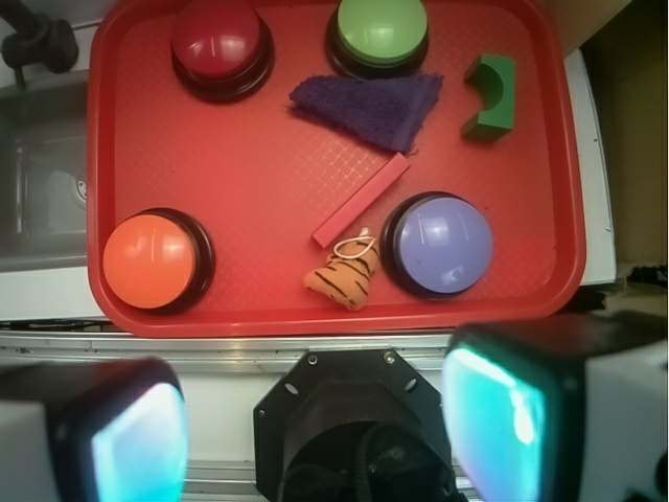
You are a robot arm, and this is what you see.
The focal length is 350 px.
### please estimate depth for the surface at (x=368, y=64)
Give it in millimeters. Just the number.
262

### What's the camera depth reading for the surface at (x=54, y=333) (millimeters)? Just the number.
272

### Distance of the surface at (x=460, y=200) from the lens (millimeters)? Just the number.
253

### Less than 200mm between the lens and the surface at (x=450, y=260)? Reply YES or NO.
NO.

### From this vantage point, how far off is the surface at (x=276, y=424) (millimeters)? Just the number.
257

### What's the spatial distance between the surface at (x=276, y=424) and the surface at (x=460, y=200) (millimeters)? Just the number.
217

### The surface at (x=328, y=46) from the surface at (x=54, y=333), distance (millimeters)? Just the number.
328

